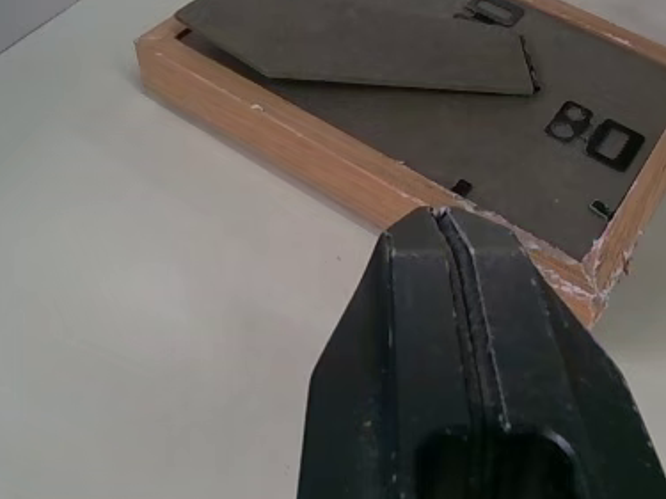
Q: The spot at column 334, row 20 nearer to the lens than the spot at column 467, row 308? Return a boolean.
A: false
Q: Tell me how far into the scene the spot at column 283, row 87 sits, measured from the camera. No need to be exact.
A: Estimated at 21cm.
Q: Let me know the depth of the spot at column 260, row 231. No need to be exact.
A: Roughly 20cm from the viewpoint.
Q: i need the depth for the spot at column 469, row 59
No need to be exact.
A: About 21cm.
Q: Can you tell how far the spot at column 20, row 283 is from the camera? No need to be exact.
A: It's 19cm away.
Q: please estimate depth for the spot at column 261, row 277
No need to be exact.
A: Roughly 19cm.
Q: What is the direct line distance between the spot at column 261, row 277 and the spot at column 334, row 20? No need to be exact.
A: Looks like 9cm.
